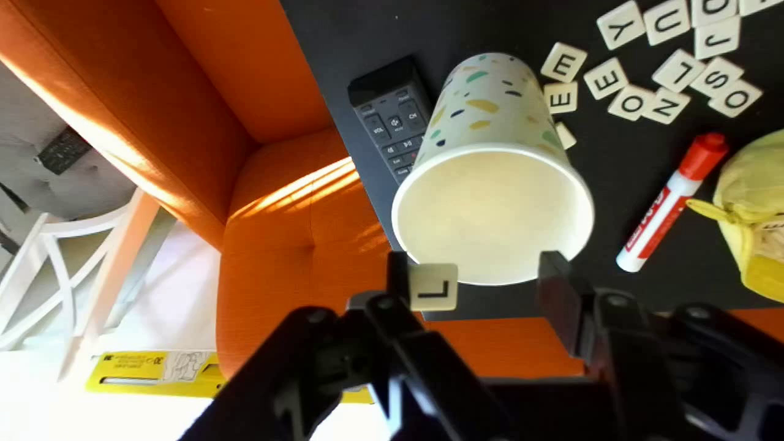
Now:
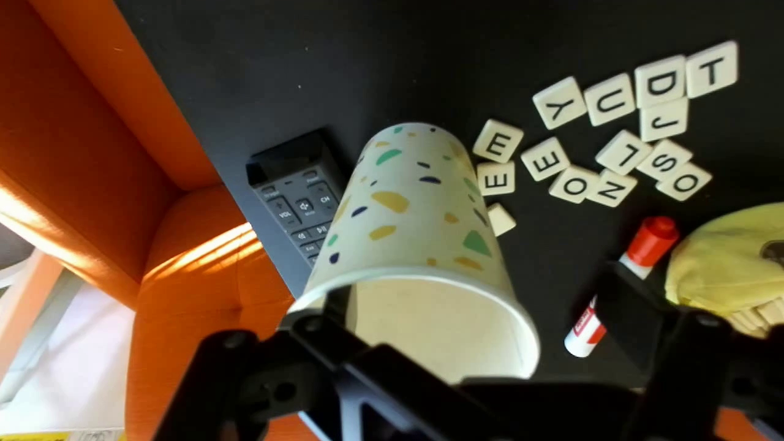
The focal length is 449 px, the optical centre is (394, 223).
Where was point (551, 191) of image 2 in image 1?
[610, 109]
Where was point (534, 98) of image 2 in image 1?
[598, 20]
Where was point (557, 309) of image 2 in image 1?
[609, 231]
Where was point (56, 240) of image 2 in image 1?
[157, 182]
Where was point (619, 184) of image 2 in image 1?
[673, 101]
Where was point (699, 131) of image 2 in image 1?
[750, 49]
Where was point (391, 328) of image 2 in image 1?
[471, 209]
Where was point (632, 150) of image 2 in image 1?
[686, 68]
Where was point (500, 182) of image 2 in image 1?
[563, 101]
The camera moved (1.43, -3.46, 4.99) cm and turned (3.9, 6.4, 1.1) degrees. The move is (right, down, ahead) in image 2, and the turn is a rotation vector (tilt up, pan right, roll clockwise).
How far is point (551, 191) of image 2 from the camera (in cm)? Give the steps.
Same point in image 1: (610, 109)
Lens distortion: small
Corrected for the turn = (610, 109) rotated by (-3.9, -6.4, -1.1) degrees = (547, 142)
Disparity in y = 142 - 191 = -49 px
Pixels from centre = 142 - 223 = -81 px
Depth = (focal length · move down - pixels from centre · move ahead) / disparity = (449 · (-3.46) - (-81) · 4.99) / (-49) = (-1553.54 - (-404.19)) / (-49) = -1149.35 / (-49) = 23.5 cm
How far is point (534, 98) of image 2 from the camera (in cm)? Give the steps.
Same point in image 1: (598, 20)
Lens distortion: small
Corrected for the turn = (598, 20) rotated by (-3.9, -6.4, -1.1) degrees = (532, 60)
Disparity in y = 60 - 98 = -38 px
Pixels from centre = 60 - 223 = -163 px
Depth = (focal length · move down - pixels from centre · move ahead) / disparity = (449 · (-3.46) - (-163) · 4.99) / (-38) = (-1553.54 - (-813.37)) / (-38) = -740.17 / (-38) = 19.5 cm
